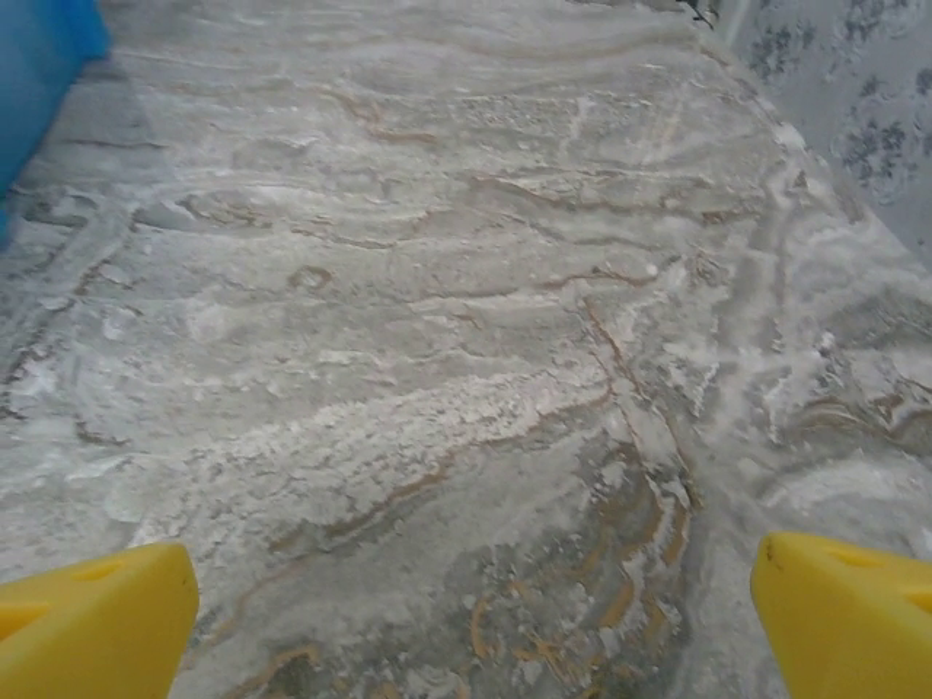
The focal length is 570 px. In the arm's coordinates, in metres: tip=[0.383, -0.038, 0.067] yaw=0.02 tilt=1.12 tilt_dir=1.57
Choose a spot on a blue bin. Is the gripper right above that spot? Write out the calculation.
Blue bin: at (35, 73)
Spot straight below the gripper: (464, 638)
Error right in the image: about -0.178 m
Error up in the image: about 0.207 m
Image right, in the arm's axes = (cos(yaw), sin(yaw)) = (cos(0.02), sin(0.02)) = (1.000, 0.020)
Image up, in the arm's axes = (-sin(yaw), cos(yaw)) = (-0.020, 1.000)
Move = error right * image right + error up * image up = -0.178 * (1.000, 0.020) + 0.207 * (-0.020, 1.000) = (-0.182, 0.203) m
Goal = tip + move = (0.383, -0.038) + (-0.182, 0.203) = (0.201, 0.165) m
Length of the move = sqrt((-0.182)^2 + 0.203^2) = 0.273 m
Lined up (within 0.02 m)? 0.273 >= 0.02, so no
